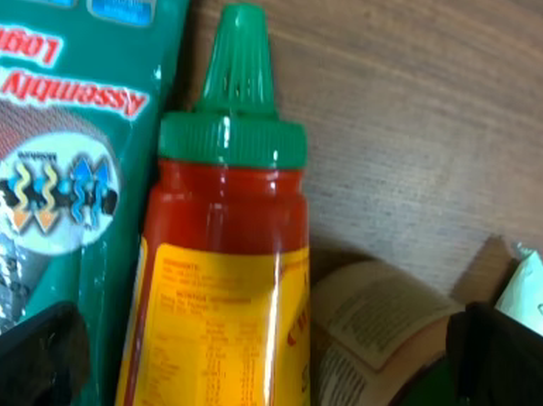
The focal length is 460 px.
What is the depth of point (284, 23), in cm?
15.0
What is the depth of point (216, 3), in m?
0.14
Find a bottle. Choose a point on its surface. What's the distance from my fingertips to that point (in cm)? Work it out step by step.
Where the fingertips would meet: at (270, 326), depth: about 9.5 cm
Bottle: at (219, 339), depth: about 10.9 cm
Forward = object depth - fingertip depth = 10.9 - 9.5 = 1.4 cm
Right of the fingertips: about -1.2 cm
Down from the fingertips: about 0.8 cm
Distance = sqrt(forward^2 + right^2 + down^2) = sqrt(1.4^2 + (-1.2)^2 + 0.8^2) = 2.0 cm
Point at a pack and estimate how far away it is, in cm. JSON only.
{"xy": [6, 10], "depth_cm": 10.0}
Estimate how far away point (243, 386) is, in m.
0.11
